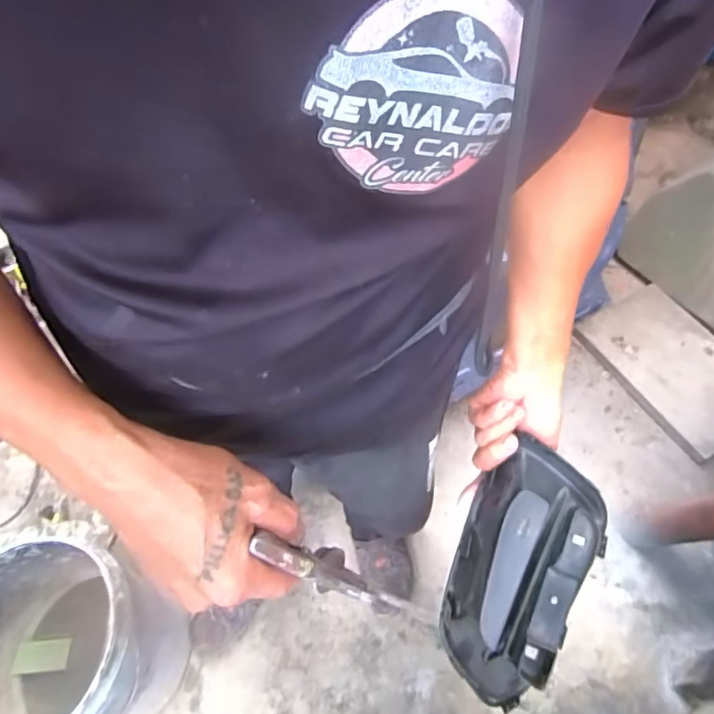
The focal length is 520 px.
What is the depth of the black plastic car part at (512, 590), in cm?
51.9
